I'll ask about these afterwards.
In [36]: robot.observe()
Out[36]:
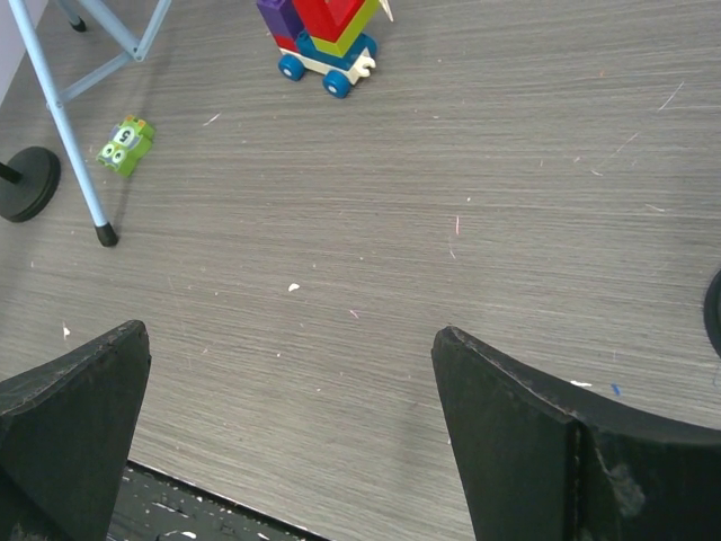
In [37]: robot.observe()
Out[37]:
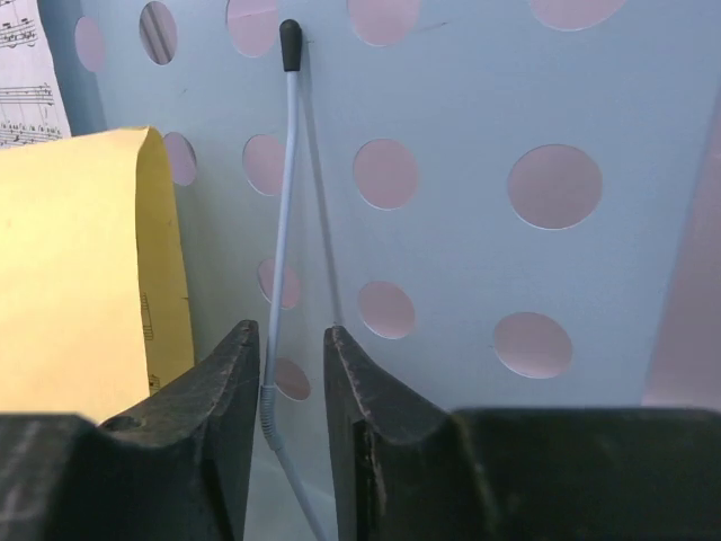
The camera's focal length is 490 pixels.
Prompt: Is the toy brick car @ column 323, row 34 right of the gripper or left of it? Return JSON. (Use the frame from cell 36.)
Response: {"estimate": "right"}

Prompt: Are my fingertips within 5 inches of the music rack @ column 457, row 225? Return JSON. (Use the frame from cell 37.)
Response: {"estimate": true}

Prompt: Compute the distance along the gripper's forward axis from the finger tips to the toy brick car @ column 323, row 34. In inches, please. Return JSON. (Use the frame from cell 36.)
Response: {"estimate_in": 14.4}

